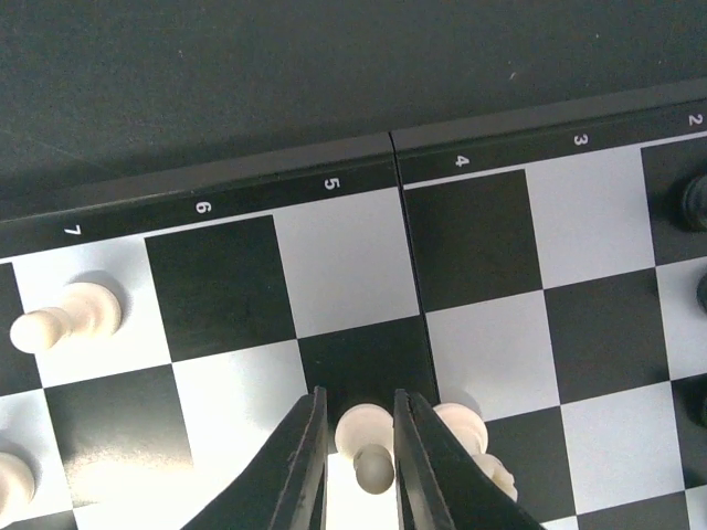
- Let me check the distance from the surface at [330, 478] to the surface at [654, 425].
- Approx. 8.8 centimetres.
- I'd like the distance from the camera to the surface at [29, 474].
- Approx. 10.4 centimetres.
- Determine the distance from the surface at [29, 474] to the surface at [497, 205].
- Approx. 13.3 centimetres.
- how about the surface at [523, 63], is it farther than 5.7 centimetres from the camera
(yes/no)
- Yes.
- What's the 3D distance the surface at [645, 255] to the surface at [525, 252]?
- Approx. 3.3 centimetres.
